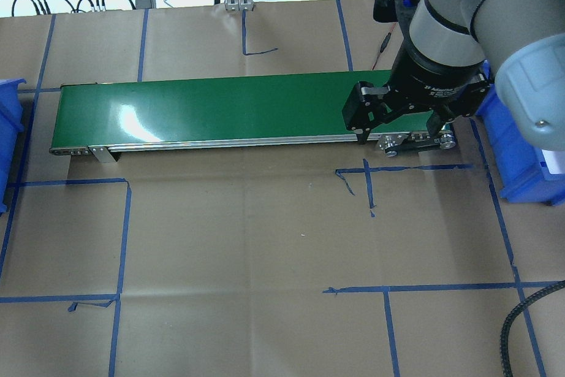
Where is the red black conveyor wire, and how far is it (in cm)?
(382, 47), 99.6 cm
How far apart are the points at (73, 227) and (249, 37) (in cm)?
59.2
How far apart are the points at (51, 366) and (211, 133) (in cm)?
51.1
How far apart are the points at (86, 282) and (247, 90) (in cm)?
49.4
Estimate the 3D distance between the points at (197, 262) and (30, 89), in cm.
58.1
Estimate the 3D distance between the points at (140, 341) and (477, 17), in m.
0.702
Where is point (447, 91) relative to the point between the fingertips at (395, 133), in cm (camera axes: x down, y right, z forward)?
-2.4, -0.4, -14.3
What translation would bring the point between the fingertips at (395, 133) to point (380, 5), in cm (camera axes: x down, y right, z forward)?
-12.2, -5.4, -10.4
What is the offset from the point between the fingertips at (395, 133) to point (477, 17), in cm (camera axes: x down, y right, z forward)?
-4.8, -4.3, -26.5
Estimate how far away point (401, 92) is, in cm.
43.8
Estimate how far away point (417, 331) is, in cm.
74.3
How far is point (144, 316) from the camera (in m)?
0.776
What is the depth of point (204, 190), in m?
0.871
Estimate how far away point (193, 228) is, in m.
0.841
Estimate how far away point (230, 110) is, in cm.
87.2
